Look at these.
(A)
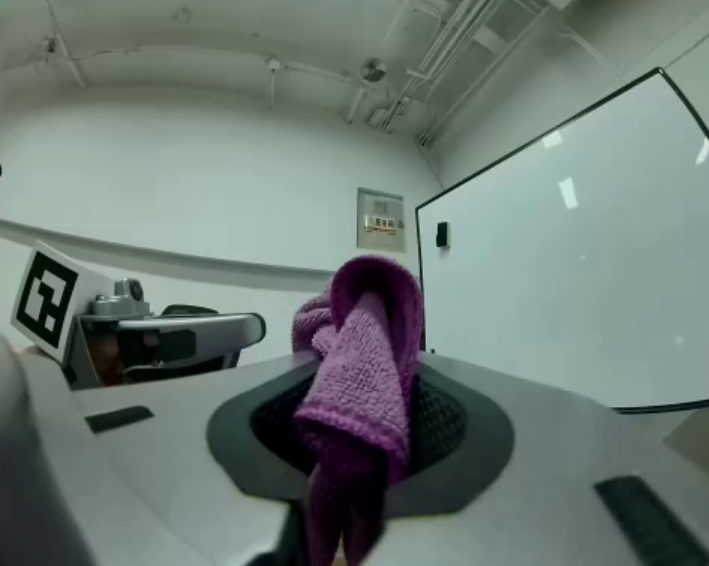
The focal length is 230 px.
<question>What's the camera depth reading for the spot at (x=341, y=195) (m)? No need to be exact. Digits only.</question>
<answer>1.8</answer>
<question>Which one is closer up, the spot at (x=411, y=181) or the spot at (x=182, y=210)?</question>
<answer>spot at (x=182, y=210)</answer>
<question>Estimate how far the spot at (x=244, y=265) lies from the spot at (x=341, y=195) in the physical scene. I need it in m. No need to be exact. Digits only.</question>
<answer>0.9</answer>
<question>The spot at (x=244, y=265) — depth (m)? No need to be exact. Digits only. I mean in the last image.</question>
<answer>1.6</answer>
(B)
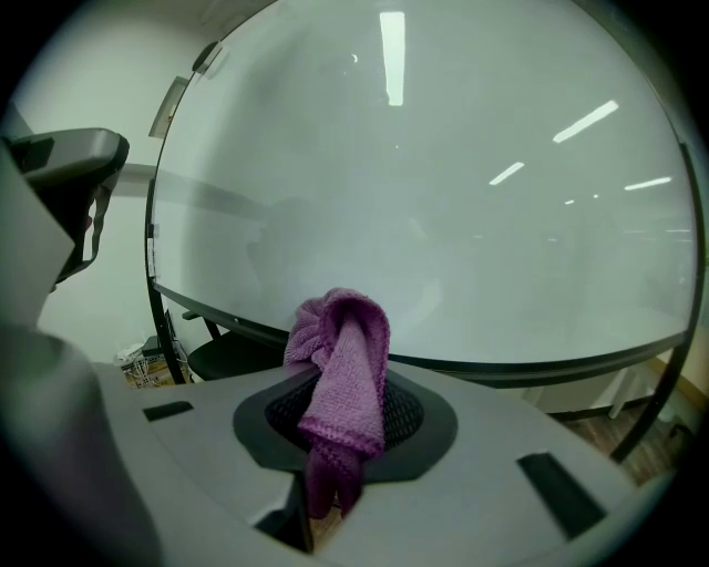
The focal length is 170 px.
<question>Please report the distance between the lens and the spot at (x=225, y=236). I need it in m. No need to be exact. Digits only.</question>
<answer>0.5</answer>
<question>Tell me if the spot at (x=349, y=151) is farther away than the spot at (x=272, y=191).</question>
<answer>no</answer>
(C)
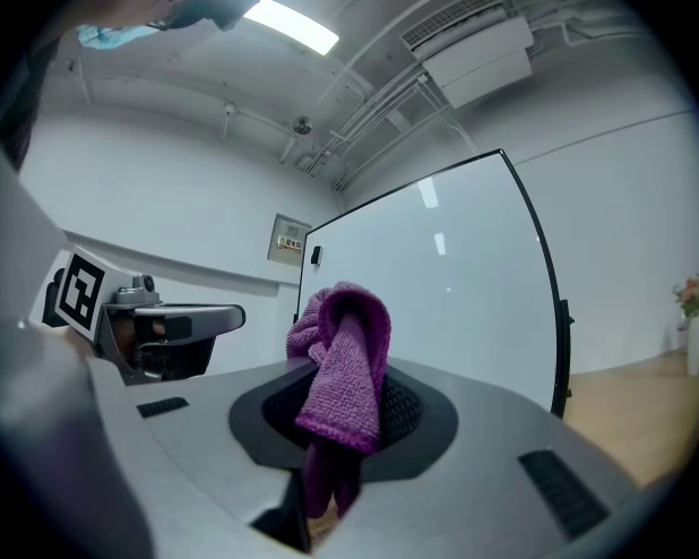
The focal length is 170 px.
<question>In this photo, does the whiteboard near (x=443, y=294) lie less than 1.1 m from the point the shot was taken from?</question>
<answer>yes</answer>
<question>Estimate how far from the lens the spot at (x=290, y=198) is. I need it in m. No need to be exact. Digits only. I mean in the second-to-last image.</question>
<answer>0.4</answer>
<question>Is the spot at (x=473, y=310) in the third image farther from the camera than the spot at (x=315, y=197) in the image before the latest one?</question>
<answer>yes</answer>
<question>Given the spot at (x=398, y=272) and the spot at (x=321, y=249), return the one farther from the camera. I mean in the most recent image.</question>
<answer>spot at (x=321, y=249)</answer>
